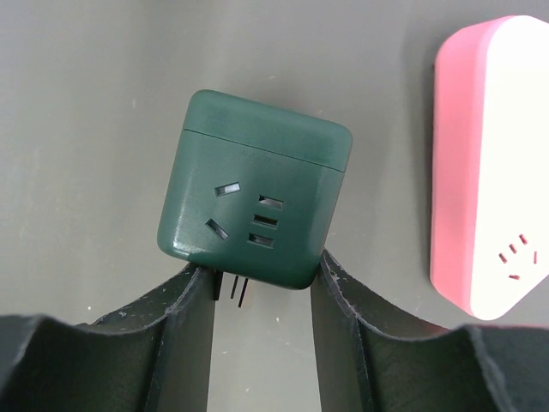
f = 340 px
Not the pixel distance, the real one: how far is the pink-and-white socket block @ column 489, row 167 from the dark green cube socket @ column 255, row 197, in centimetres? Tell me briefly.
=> approx 10.3 centimetres
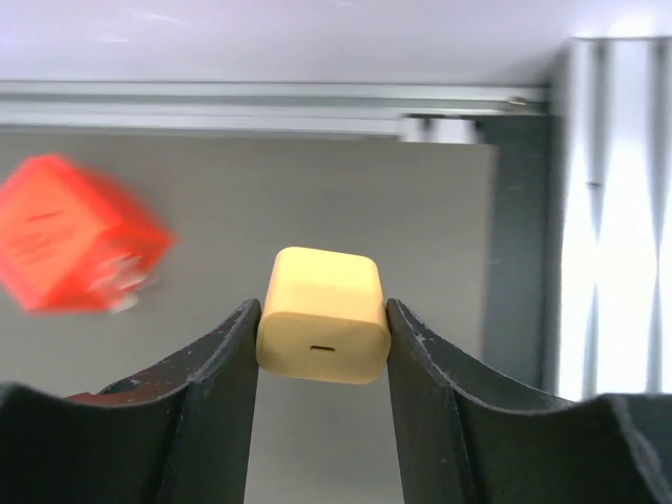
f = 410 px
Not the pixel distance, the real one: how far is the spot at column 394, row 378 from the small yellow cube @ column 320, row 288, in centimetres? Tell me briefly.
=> approx 3.8 centimetres
